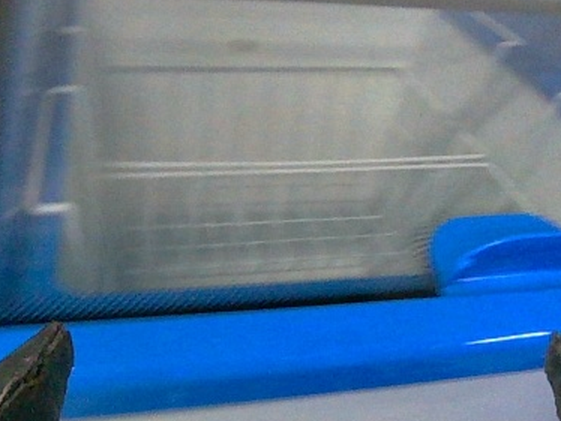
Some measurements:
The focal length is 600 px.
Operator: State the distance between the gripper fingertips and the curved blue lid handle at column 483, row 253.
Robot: 17.5 centimetres
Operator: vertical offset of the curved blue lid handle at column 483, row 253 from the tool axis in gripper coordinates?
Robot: down 6.8 centimetres
